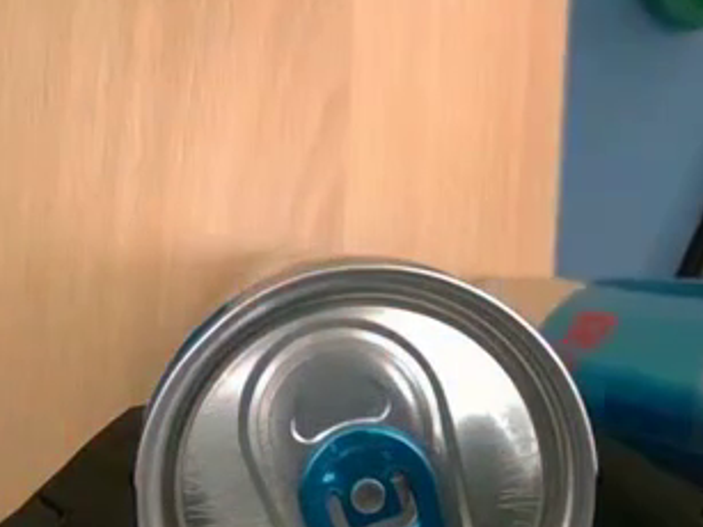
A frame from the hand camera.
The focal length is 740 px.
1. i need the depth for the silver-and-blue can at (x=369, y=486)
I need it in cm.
Its depth is about 8.1 centimetres.
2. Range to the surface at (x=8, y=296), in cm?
Roughly 19.0 centimetres.
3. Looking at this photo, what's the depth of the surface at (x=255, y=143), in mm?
Estimated at 217 millimetres.
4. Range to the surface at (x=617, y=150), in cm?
I'd say 44.1 centimetres.
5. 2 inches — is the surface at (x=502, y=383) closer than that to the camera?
nope
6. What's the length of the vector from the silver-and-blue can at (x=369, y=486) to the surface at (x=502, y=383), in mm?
It's about 19 millimetres.
